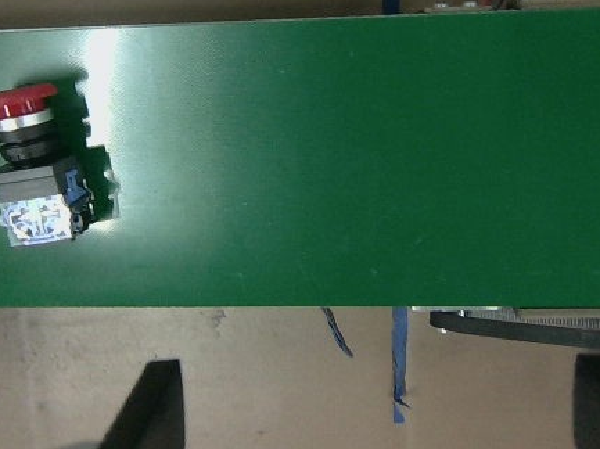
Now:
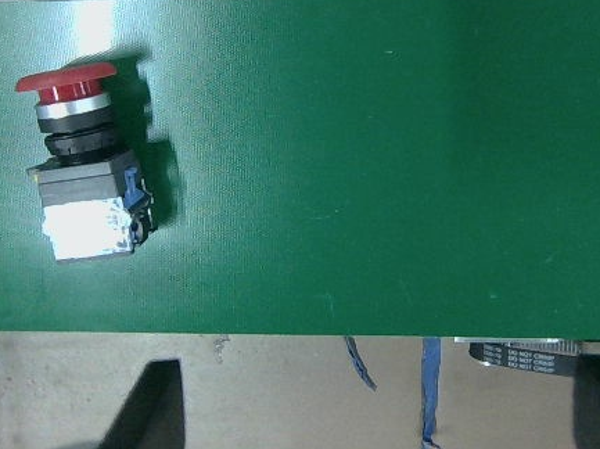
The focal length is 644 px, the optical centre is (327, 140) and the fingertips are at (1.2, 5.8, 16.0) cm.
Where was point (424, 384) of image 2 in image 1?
[394, 351]
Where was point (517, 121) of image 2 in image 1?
[453, 126]
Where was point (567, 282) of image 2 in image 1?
[503, 259]
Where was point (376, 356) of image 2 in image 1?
[353, 328]
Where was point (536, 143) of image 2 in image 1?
[470, 144]
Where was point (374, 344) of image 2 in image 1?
[351, 318]
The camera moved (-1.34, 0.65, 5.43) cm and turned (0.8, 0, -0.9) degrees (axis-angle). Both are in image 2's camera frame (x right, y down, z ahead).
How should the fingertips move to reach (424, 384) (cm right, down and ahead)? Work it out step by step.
In image 1: (394, 351)
Lens distortion: small
Corrected for the turn = (394, 351) rotated by (-0.8, 0, 0.9) degrees = (391, 362)
Shift in x = 391 − 424 = -33 px
Pixels from centre = 391 − 327 = 64 px
Depth = (focal length × move right − pixels from centre × move ahead) / shift = (644 × (-1.34) − 64 × 5.43) / (-33) = (-862.96 − 347.52) / (-33) = -1210.48 / (-33) = 36.7 cm
Right of the camera = (x − centre x) × depth / focal length = (424 − 327) × 36.7 / 644 = 5.5 cm
Down from the camera = (y − centre y) × depth / focal length = (384 − 140) × 36.7 / 644 = 13.9 cm
From the fingertips = (right, down, depth) − fingertips = (5.5, 13.9, 36.7) − (1.2, 5.8, 16.0) = (4.3, 8.1, 20.7) cm
Is that point where the fingertips would close? no
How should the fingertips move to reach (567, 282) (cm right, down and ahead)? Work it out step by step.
In image 1: (503, 259)
Lens distortion: small
Corrected for the turn = (503, 259) rotated by (-0.8, 0, 0.9) degrees = (502, 271)
Shift in x = 502 − 567 = -65 px
Pixels from centre = 502 − 327 = 175 px
Depth = (focal length × move right − pixels from centre × move ahead) / shift = (644 × (-1.34) − 175 × 5.43) / (-65) = (-862.96 − 950.25) / (-65) = -1813.21 / (-65) = 27.9 cm
Right of the camera = (x − centre x) × depth / focal length = (567 − 327) × 27.9 / 644 = 10.4 cm
Down from the camera = (y − centre y) × depth / focal length = (282 − 140) × 27.9 / 644 = 6.2 cm
From the fingertips = (right, down, depth) − fingertips = (10.4, 6.2, 27.9) − (1.2, 5.8, 16.0) = (9.2, 0.4, 11.9) cm
Is that point where the fingertips would close? no
